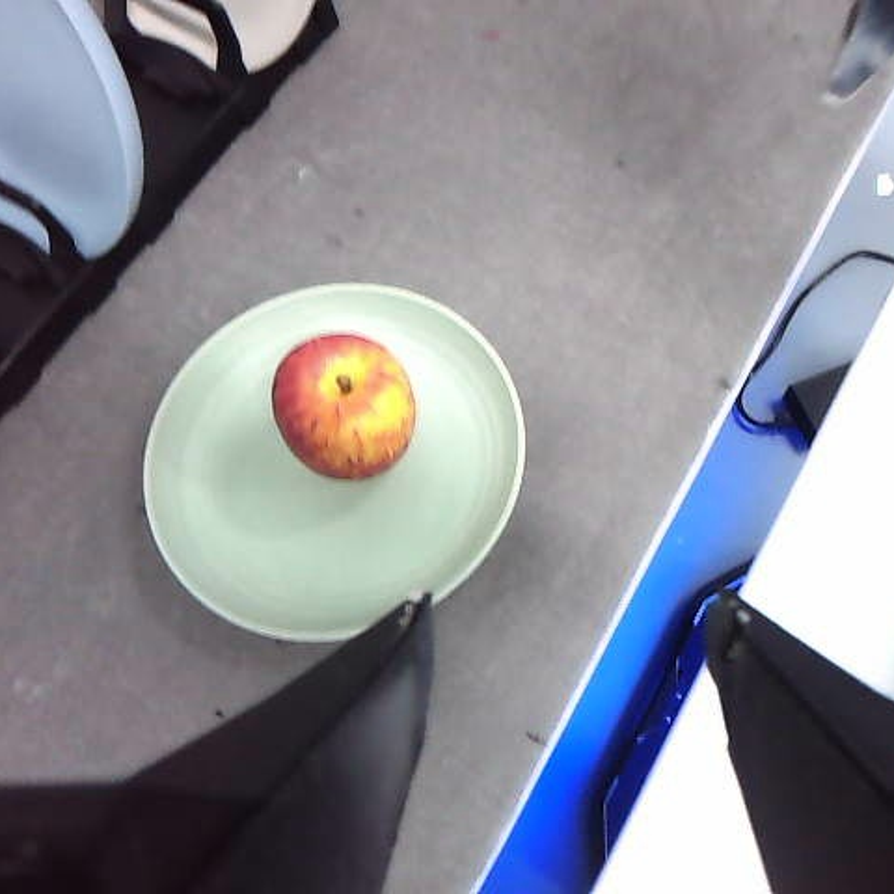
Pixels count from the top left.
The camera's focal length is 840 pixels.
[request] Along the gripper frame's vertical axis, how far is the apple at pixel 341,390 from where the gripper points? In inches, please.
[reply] Go 1.9 in down.
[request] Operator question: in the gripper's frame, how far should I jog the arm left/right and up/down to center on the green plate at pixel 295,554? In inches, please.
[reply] Shift 5.9 in left and 5.6 in down.
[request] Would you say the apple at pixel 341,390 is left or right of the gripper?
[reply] Should be left.
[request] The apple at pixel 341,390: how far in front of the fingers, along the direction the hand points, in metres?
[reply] 0.293 m along the approach axis.
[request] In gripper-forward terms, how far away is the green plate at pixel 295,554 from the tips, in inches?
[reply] 11.9 in from the fingertips.
